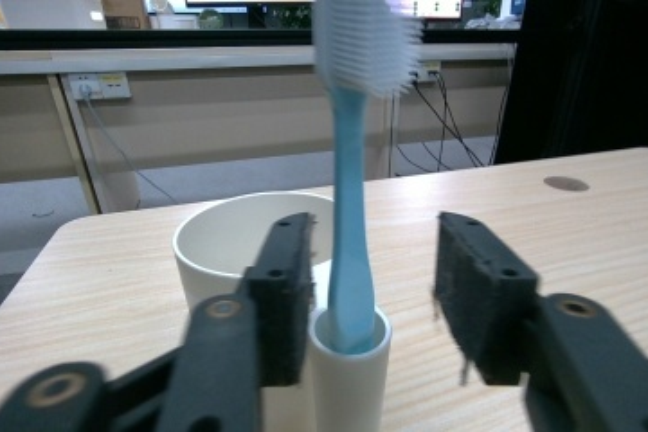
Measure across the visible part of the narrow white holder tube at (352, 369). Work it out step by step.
True span ≈ 2.0 cm
Edges: (312, 369), (386, 369)
Span in pixels = 386 - 312 = 74 px
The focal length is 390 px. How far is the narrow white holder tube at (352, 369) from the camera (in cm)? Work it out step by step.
Distance from the camera = focal length · true span / span in pixels = 390 · 2.0 / 74 = 10.5 cm
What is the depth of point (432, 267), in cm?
30.8
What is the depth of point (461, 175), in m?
0.495
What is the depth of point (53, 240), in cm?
35.5
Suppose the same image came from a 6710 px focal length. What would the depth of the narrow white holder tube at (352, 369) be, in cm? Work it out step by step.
Distance from the camera = focal length · true span / span in pixels = 6710 · 2.0 / 74 = 181.4 cm
